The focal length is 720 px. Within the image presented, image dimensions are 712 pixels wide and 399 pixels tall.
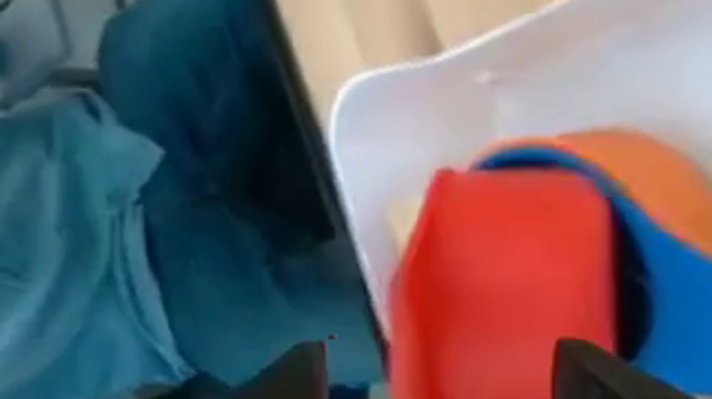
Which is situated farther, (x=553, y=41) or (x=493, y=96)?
(x=493, y=96)

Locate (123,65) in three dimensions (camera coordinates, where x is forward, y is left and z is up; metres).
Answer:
(0.833, 0.265, 0.152)

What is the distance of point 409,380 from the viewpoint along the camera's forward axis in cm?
18.2

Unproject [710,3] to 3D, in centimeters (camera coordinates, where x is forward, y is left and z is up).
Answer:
(21.9, -10.8, 5.9)

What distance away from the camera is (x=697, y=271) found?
0.175 meters

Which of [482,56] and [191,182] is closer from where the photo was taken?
[482,56]

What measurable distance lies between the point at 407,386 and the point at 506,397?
0.089 feet

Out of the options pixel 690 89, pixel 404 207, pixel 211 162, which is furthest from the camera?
pixel 211 162

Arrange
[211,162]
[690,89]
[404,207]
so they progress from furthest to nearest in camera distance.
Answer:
[211,162] → [404,207] → [690,89]

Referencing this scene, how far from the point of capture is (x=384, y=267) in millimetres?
246

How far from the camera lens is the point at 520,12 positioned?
271 millimetres

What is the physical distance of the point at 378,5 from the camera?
324 mm

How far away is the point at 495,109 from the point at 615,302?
118 mm

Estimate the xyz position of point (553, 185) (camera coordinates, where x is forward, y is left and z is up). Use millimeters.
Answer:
(191, -52, 4)

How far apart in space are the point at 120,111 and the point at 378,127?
661 millimetres

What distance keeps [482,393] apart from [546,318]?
2.7 cm

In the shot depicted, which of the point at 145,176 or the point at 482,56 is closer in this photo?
the point at 482,56

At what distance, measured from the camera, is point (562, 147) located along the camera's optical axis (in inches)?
7.89

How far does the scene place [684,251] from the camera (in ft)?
0.580

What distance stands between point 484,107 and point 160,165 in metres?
0.611

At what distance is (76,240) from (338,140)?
655 mm

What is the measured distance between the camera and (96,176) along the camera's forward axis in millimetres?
847

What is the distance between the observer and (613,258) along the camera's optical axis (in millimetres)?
188
